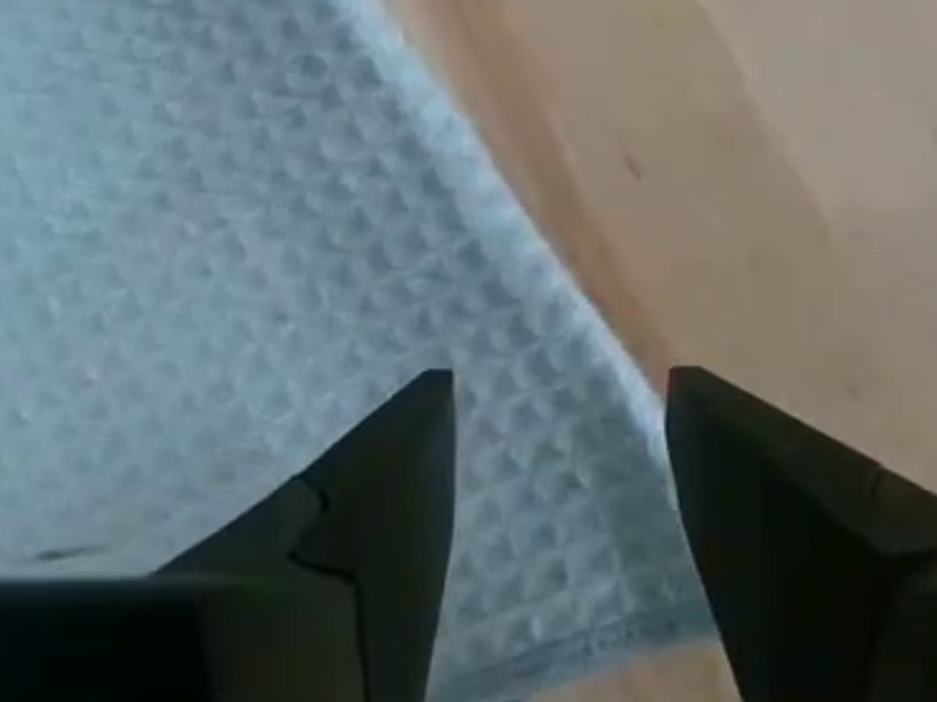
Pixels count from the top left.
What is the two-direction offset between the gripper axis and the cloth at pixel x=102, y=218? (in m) 0.082 meters to the left; 0.010 meters up.
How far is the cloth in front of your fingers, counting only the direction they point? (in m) 0.047 meters.
